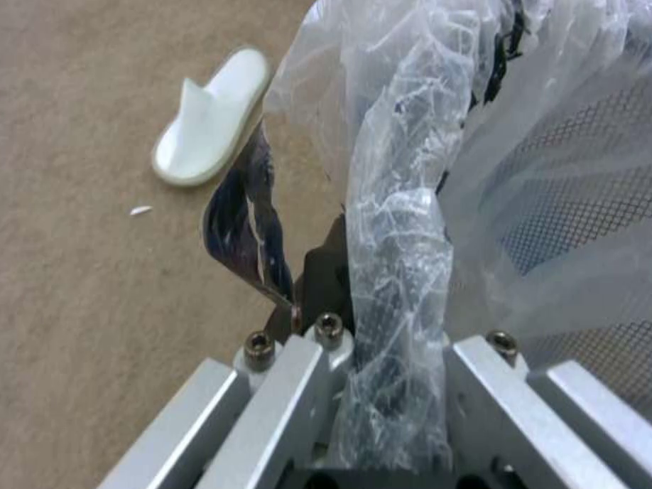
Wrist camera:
What is the true 3D distance from the surface at (600, 53) to the surface at (503, 72) in cm? Leave out the unit.
4.4
What is the true 3D distance from the surface at (79, 26) to the surface at (58, 303) in cm? Leave out the unit.
43.6
What is the true 3D distance from the surface at (571, 36) to the surface at (394, 345) in cm? Leave out the unit.
10.0
what depth is the surface at (600, 53) at
Measure in cm. Leave out the unit.
12.3
Camera distance of the surface at (79, 26) in cm? Leave out the unit.
64.0
Say which is more distant from the camera: the surface at (58, 303) or the surface at (383, 104).
surface at (58, 303)
So how far away from us is the surface at (394, 345) in this picture in cm? Leave out the unit.
9.3
